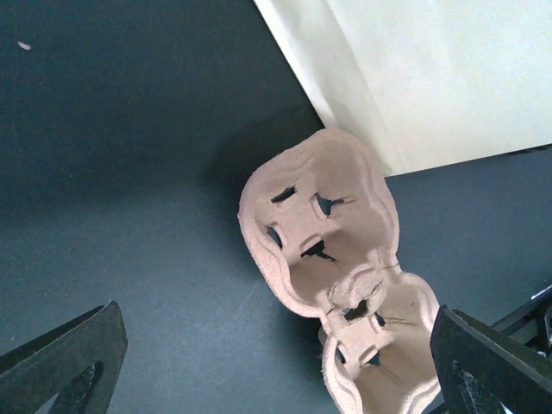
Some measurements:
Seen from the wrist camera, the bag at (431, 78) is offset from the fingertips by 8.0 centimetres right.
In the camera picture, the vertical way to aim at the bag at (431, 78) is up.
The depth of the bag at (431, 78) is 17.9 centimetres.
